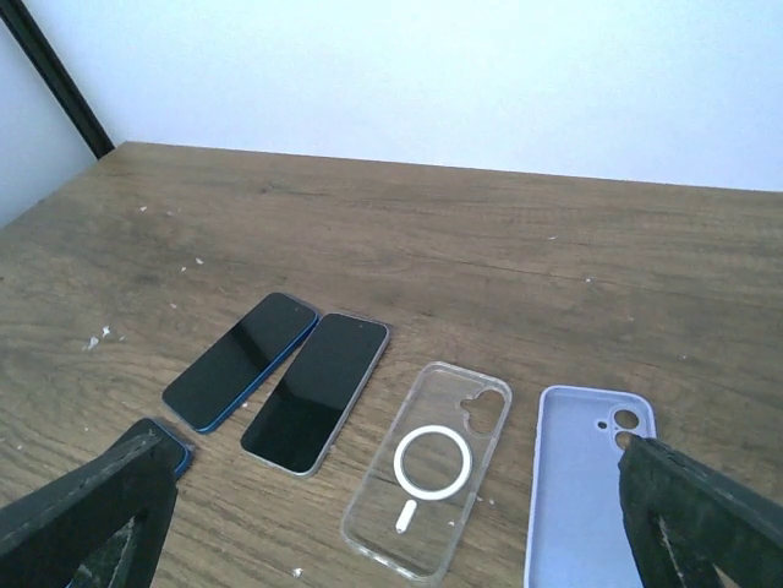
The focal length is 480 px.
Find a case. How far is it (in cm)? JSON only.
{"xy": [406, 520], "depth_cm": 31.9}
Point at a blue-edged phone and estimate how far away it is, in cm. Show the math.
Position in the image: (233, 368)
Opposite edges: (182, 417), (298, 301)
Apparent size = √((298 - 182)² + (417 - 301)²) = 164 px
True size ≈ 14.6 cm
Distance = focal length · true size / apparent size = 480 · 14.6 / 164 = 42.7 cm
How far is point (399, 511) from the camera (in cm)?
32.3
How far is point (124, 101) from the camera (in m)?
0.78
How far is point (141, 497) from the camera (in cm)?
8.3
